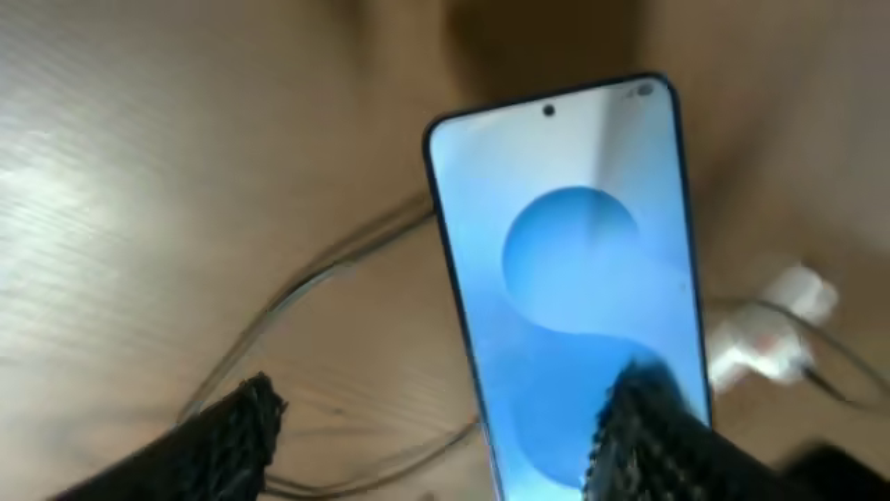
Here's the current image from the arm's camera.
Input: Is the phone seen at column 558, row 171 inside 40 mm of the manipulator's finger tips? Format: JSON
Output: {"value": false}
